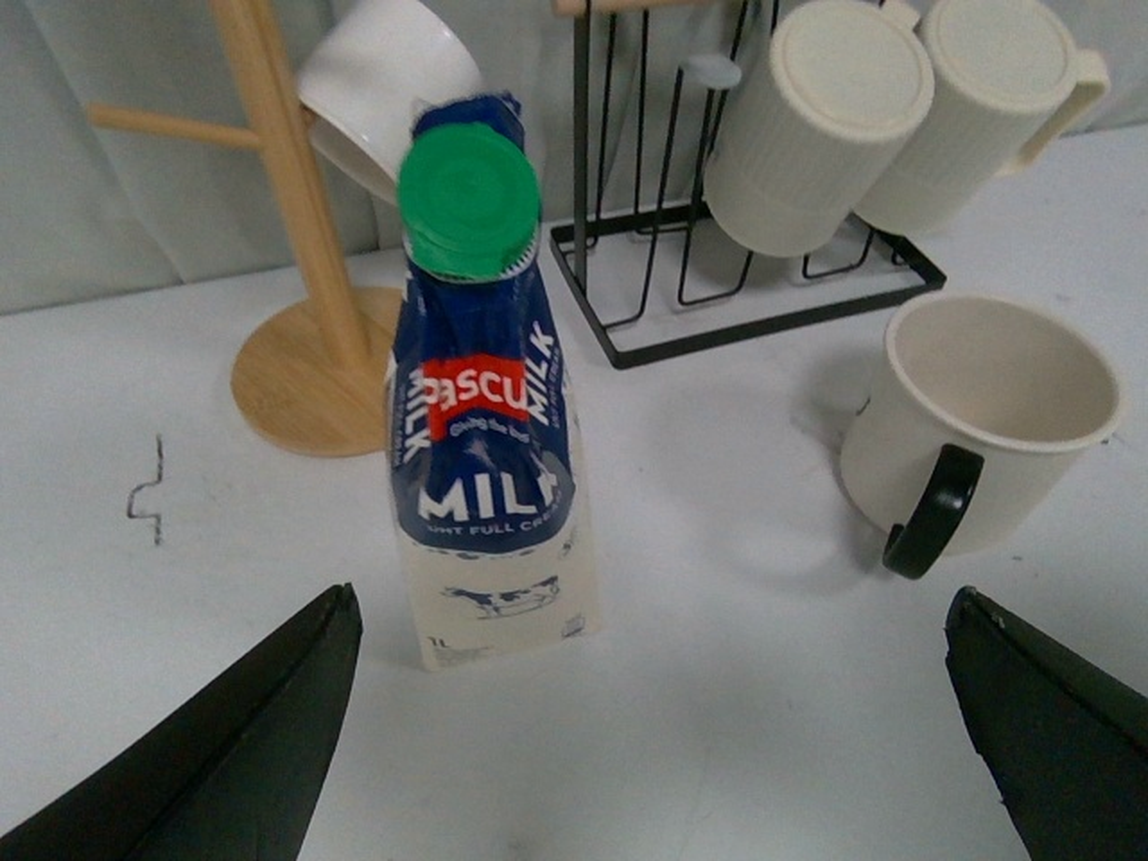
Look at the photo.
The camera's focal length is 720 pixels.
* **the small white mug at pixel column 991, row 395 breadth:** 11.7cm.
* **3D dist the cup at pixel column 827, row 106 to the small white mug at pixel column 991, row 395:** 15.9cm.
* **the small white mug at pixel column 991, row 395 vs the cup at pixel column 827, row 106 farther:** The small white mug.
